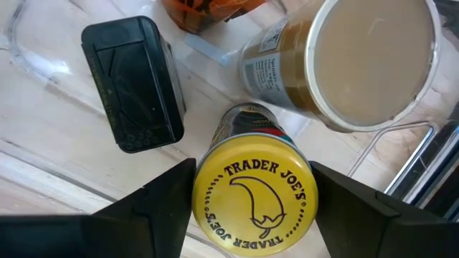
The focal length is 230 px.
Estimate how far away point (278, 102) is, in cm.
12.8
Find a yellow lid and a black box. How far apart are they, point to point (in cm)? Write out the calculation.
Yellow lid: pixel (252, 193), depth ≈ 8.4 cm
Black box: pixel (133, 85), depth ≈ 10.1 cm
Offset in the image plane ≈ 6.6 cm
Depth offset = 10.1 - 8.4 = 1.7 cm
Total distance = √(offset in the image plane² + depth offset²) = √(6.6² + 1.7²) = 6.8 cm
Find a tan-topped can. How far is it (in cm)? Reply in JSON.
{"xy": [366, 61], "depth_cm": 8.6}
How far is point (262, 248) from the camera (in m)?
0.090
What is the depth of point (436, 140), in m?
0.243
